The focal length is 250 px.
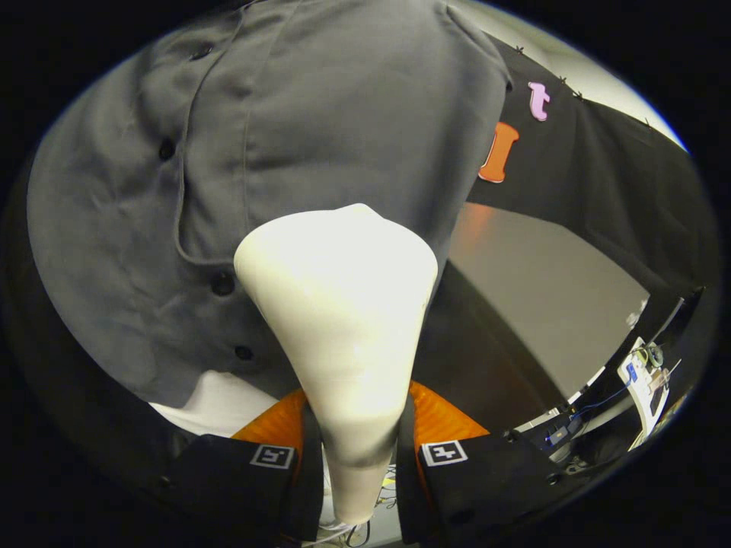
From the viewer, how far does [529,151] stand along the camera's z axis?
846 mm

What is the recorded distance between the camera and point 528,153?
0.855 m

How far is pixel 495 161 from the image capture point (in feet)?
2.842

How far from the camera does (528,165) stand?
0.902 m

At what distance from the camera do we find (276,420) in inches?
3.56

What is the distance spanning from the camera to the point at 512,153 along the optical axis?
0.848 metres

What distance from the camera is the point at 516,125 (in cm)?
73.9

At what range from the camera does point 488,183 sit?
0.933 meters

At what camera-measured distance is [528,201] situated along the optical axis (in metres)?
1.049
